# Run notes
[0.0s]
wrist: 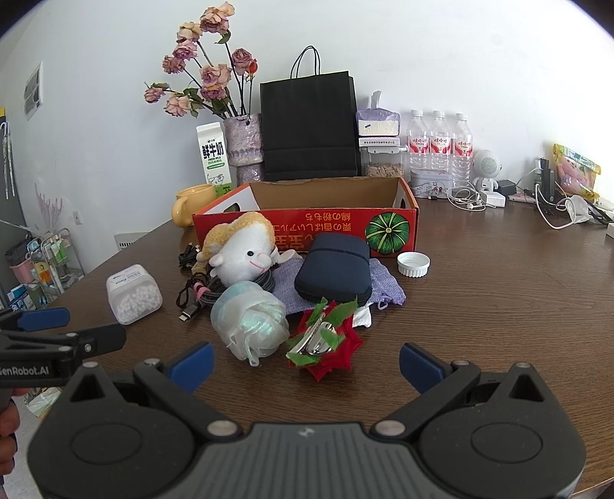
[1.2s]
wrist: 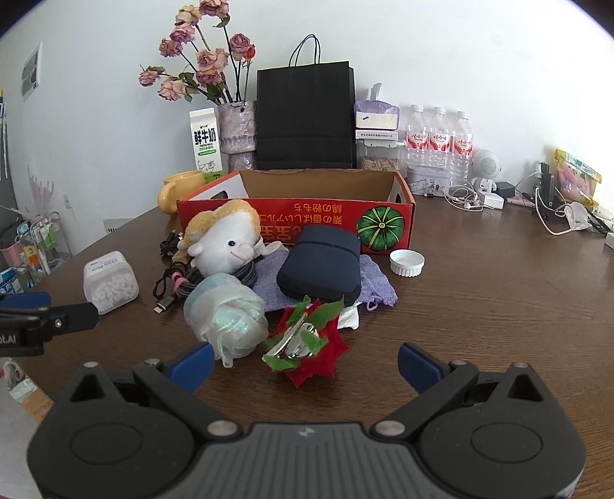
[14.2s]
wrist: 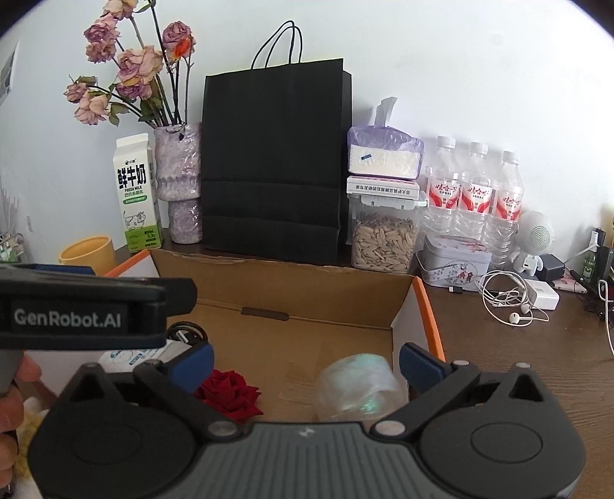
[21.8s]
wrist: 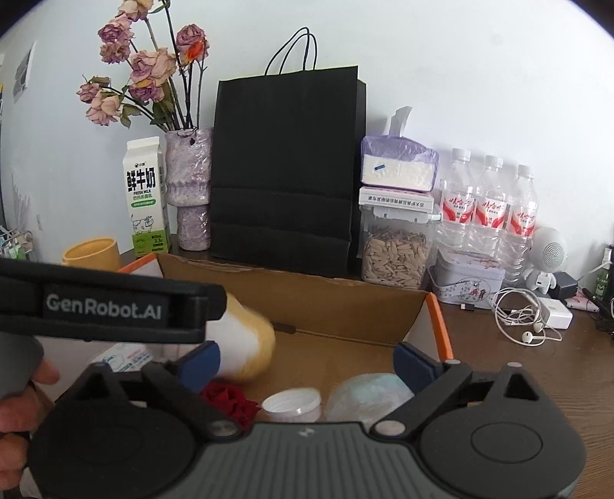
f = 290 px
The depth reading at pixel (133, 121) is 59 centimetres.
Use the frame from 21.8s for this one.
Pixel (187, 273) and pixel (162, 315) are 25 centimetres apart.
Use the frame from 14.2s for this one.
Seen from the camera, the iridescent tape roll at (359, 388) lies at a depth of 17 centimetres.
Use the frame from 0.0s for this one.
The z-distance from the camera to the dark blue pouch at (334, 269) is 28 centimetres.
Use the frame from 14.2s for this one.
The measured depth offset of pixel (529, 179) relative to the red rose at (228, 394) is 21 centimetres.
